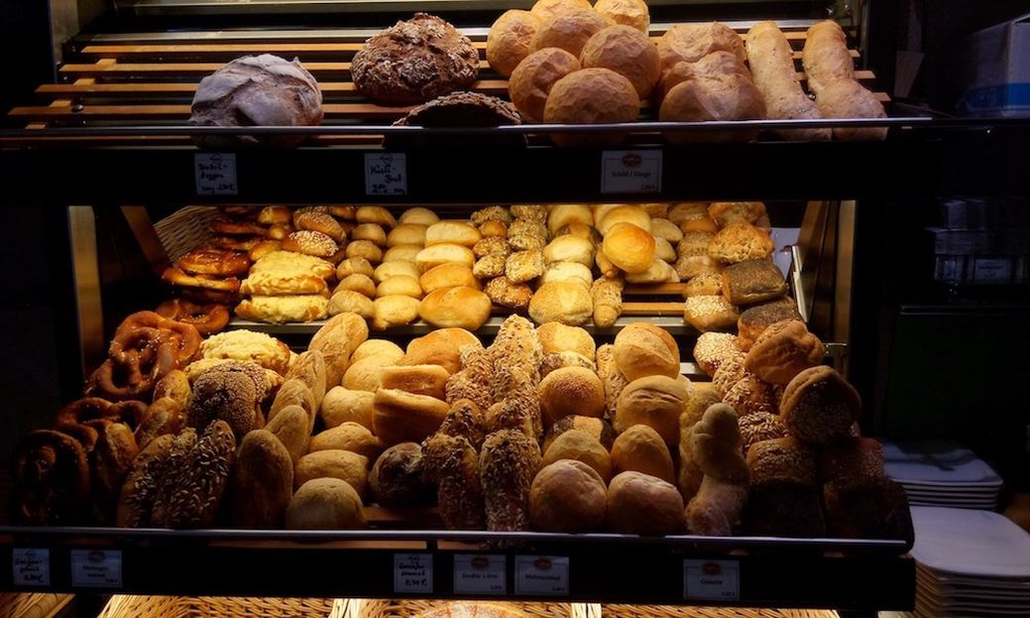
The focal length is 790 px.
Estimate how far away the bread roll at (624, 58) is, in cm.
162.4
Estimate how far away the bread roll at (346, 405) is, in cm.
186.4
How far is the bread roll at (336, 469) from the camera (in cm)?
162.3
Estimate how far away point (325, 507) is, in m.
1.49
